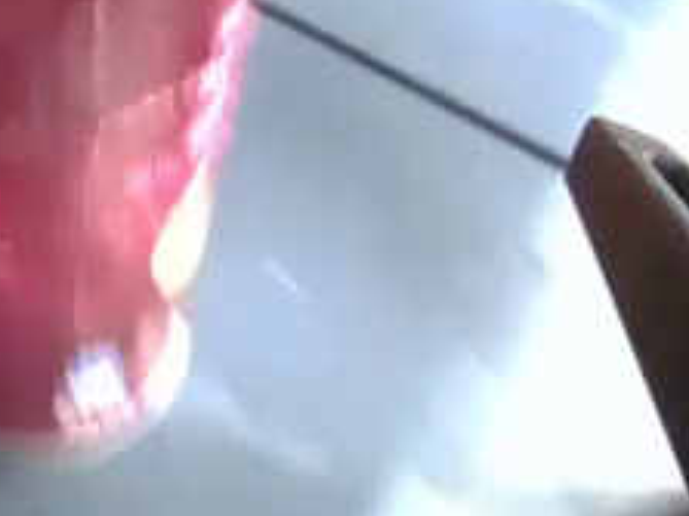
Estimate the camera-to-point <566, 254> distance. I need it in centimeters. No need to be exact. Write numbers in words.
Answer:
Twenty-nine centimetres.
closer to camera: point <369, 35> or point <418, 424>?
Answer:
Point <418, 424>.
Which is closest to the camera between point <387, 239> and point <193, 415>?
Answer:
Point <193, 415>.
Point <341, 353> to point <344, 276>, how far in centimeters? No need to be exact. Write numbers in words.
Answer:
Two centimetres.
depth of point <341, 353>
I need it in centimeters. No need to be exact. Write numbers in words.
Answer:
Twenty-six centimetres.
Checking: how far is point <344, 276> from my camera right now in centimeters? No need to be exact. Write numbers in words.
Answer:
Twenty-seven centimetres.
